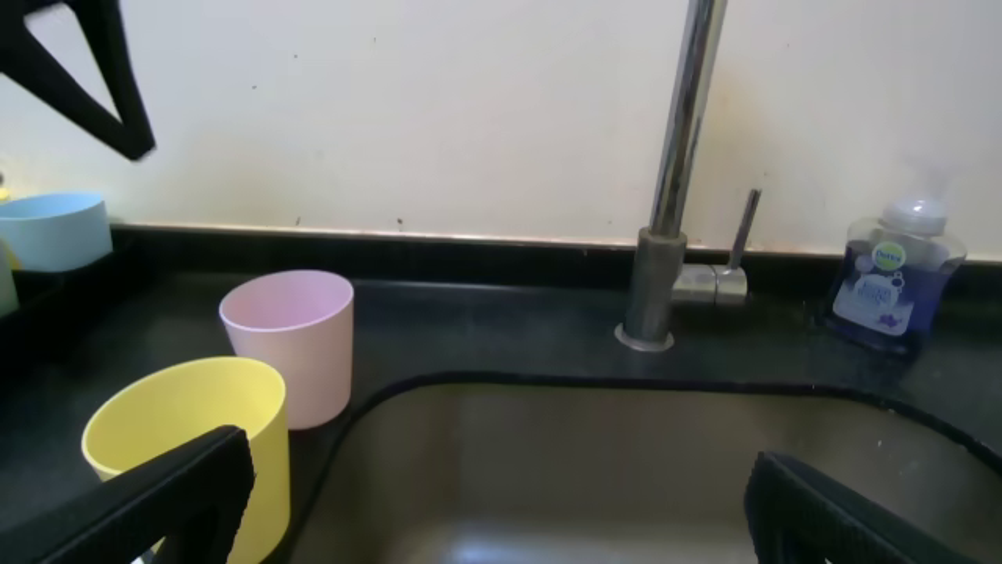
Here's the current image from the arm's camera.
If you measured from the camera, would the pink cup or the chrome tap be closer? pink cup
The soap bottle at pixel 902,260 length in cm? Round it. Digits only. 12
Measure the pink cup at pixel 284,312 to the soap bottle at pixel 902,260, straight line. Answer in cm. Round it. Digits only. 47
